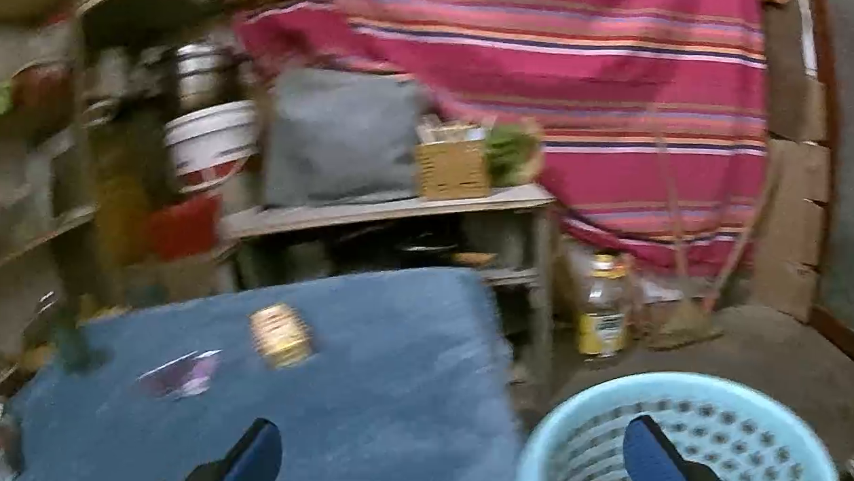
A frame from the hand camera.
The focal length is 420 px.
Operator: Looking at the picture, what's the actual width of the basket seen at (450, 168)? Roughly is fine.
Robot: 146mm
Operator: Tell me the distance between the camera and the basket seen at (450, 168). Roughly is fine.
Robot: 884mm
